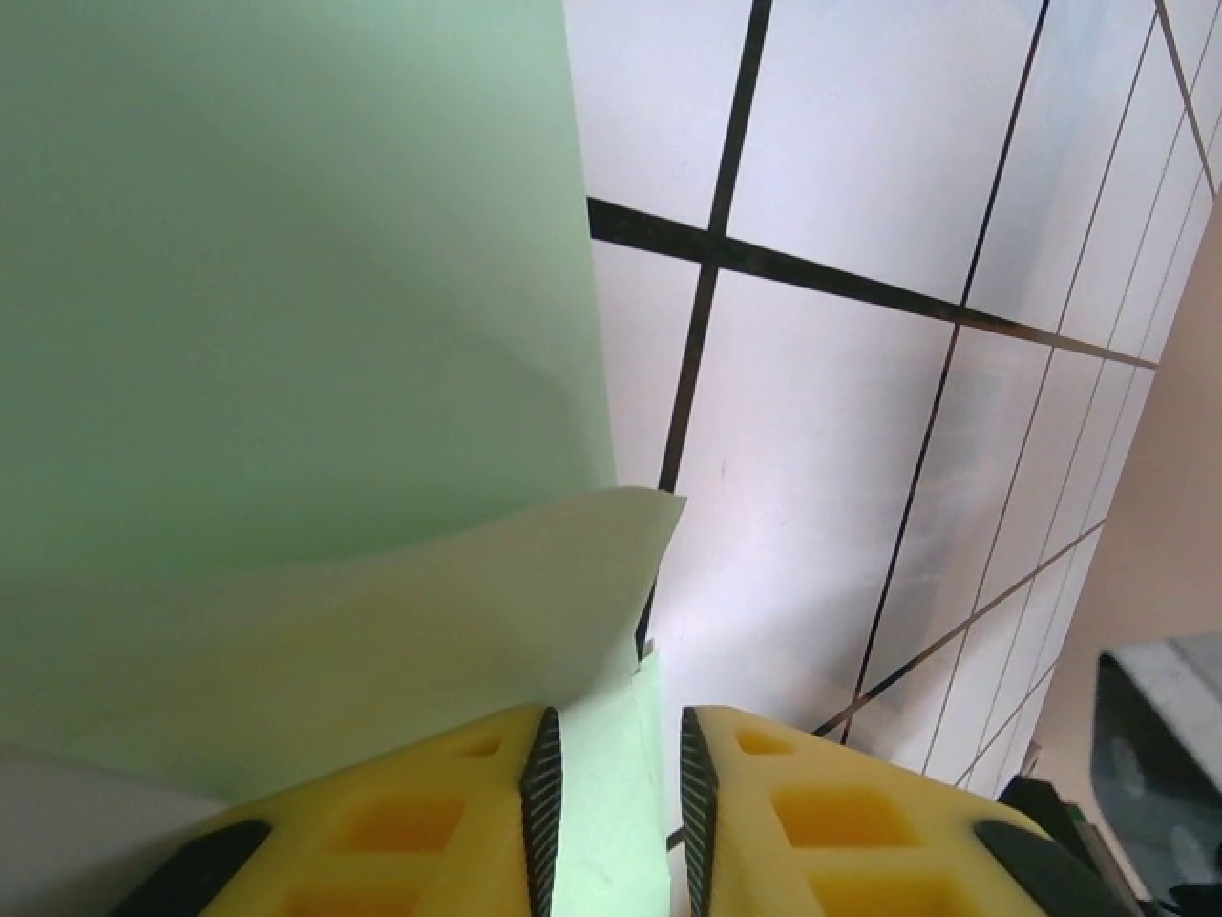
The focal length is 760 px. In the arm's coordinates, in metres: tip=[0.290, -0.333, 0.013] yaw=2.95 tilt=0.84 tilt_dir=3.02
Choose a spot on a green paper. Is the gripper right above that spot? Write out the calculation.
Green paper: pixel (298, 314)
Spot straight below the gripper: (569, 706)
Gap right in the image ≈ -0.028 m
Gap up in the image ≈ 0.057 m
Image right, in the arm's axes = (cos(yaw), sin(yaw)) = (cos(2.95), sin(2.95)) = (-0.982, 0.190)
Image up, in the arm's axes = (-sin(yaw), cos(yaw)) = (-0.190, -0.982)
Move = gap right × image right + gap up × image up = -0.028 × (-0.982, 0.190) + 0.057 × (-0.190, -0.982) = (0.017, -0.061) m
Goal = tip + move = (0.290, -0.333) + (0.017, -0.061) = (0.307, -0.394) m
Length of the move = √(0.017² + (-0.061)²) = 0.063 m
Lined up (within 0.02 m)? 0.063 ≥ 0.02, so no
